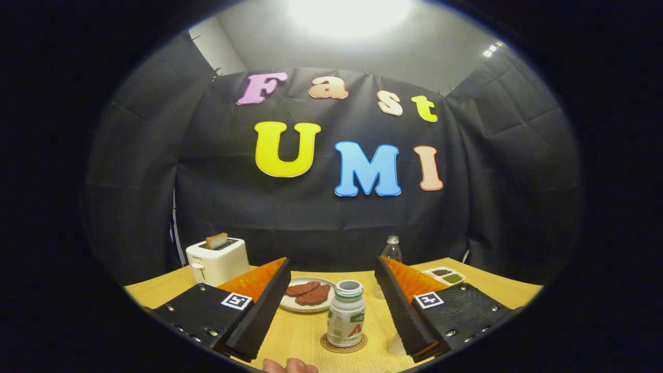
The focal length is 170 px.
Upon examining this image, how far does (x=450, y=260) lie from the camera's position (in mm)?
589

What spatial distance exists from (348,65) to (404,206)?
41.28 inches

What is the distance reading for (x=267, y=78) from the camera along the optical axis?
0.674 meters

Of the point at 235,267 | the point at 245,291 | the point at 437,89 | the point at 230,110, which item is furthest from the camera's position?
the point at 437,89

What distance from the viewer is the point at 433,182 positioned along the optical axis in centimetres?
78.7

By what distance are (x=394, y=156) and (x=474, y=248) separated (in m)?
0.808

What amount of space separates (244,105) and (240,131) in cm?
17.9

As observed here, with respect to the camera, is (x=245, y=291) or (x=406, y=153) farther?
(x=406, y=153)

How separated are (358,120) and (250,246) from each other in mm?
810

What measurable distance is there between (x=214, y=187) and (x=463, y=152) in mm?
1354

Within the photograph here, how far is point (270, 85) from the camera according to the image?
67.2 centimetres

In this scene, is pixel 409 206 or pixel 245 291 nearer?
pixel 245 291

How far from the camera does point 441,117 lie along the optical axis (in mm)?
855

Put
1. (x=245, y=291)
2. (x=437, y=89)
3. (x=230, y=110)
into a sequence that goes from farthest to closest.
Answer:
(x=437, y=89)
(x=230, y=110)
(x=245, y=291)

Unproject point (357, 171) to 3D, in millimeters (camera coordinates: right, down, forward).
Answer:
(83, -104, 720)

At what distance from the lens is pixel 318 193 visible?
68.4 cm

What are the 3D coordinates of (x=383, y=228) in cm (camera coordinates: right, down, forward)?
(20.3, 18.0, 72.3)

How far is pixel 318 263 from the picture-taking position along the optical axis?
66.3 centimetres

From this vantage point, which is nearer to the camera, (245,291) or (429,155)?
(245,291)

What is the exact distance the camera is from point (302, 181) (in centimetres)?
67.6

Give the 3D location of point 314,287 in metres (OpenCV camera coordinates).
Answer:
(-0.069, 0.316, 0.422)

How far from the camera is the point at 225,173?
612 millimetres

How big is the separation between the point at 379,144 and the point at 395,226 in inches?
17.33
